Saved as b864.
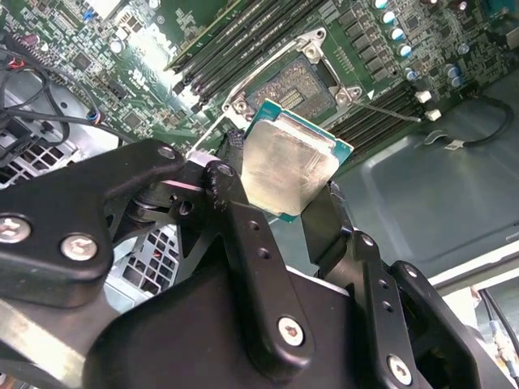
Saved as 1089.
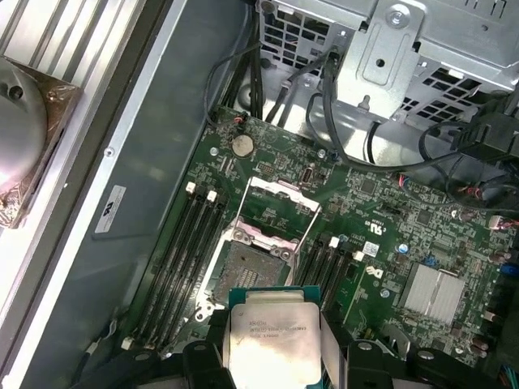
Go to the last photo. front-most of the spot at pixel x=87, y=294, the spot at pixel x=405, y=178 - the spot at pixel x=87, y=294
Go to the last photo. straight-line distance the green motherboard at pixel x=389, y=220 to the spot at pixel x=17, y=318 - 27.9 cm
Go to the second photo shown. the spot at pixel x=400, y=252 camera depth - 29.2 cm
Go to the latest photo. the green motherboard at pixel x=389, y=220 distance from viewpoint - 29.6 cm
